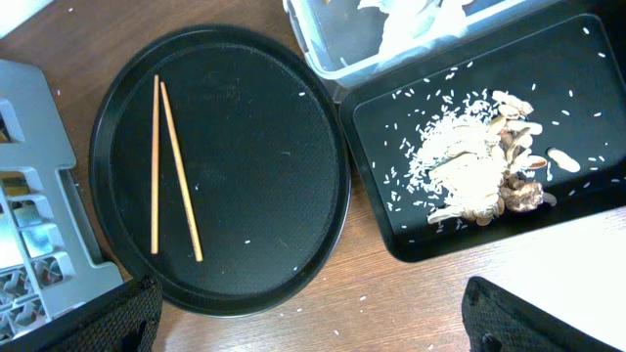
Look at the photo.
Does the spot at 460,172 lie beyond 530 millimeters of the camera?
No.

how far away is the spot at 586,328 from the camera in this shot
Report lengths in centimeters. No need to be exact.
32 centimeters.

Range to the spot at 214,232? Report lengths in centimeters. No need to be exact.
42 centimeters.

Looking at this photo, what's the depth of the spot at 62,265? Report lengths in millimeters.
406 millimeters.

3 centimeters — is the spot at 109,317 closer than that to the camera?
No.

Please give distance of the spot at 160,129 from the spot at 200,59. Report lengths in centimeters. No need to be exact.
11 centimeters.

